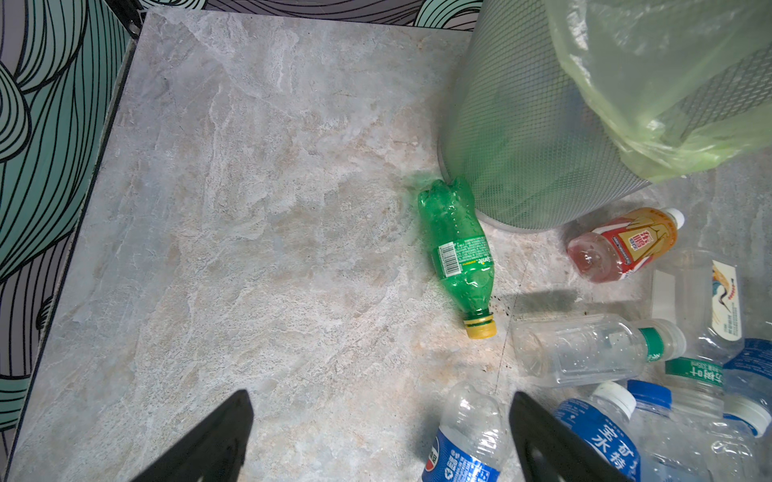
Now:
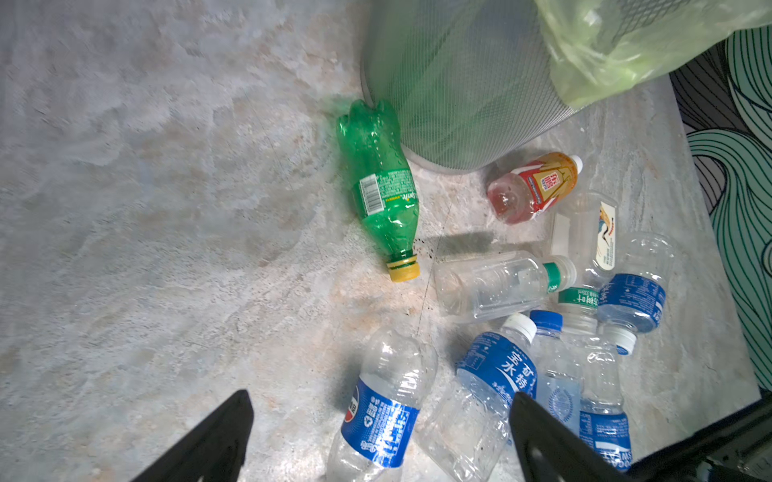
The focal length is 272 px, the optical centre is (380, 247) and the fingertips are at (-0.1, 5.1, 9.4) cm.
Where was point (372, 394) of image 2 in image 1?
[452, 447]
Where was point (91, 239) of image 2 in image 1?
[243, 293]
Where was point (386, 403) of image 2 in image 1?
[466, 459]
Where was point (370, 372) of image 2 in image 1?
[449, 426]
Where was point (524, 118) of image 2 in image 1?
[601, 187]
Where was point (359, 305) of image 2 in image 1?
[437, 358]
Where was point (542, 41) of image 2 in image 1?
[608, 136]
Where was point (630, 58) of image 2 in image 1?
[704, 148]
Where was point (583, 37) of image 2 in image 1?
[648, 137]
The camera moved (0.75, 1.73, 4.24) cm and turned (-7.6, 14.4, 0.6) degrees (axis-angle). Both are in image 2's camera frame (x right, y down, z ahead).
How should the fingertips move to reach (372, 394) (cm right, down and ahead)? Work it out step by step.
In image 1: (452, 447)
Lens distortion: small
With the camera's turn undone = (452, 447) rotated by (7.6, -14.4, -0.6) degrees = (381, 390)
Shift in x = 381 - 372 = 9 px, too small to triangulate
Depth ≈ 21.2 cm
Right of the camera ≈ -0.6 cm
Down from the camera ≈ 10.7 cm
From the fingertips = (right, down, depth) - fingertips = (-0.6, 10.7, 21.2) - (-0.1, 5.1, 9.4) = (-0.5, 5.6, 11.8) cm
Between the fingers? no
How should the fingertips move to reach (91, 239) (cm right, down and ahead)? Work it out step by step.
In image 1: (243, 293)
Lens distortion: small
With the camera's turn undone = (243, 293) rotated by (7.6, -14.4, -0.6) degrees = (146, 263)
Shift in x = 146 - 91 = 55 px
Pixels from centre = 146 - 380 = -234 px
Depth = (focal length · move right - pixels from centre · move ahead) / shift = (272 · 0.75 - (-234) · 4.24) / 55 = (204 - (-992.16)) / 55 = 1196.16 / 55 = 21.7 cm
Right of the camera = (x - centre x) · depth / focal length = (91 - 380) · 21.7 / 272 = -23.1 cm
Down from the camera = (y - centre y) · depth / focal length = (239 - 247) · 21.7 / 272 = -0.6 cm
From the fingertips = (right, down, depth) - fingertips = (-23.1, -0.6, 21.7) - (-0.1, 5.1, 9.4) = (-23.0, -5.7, 12.3) cm
Between the fingers? no
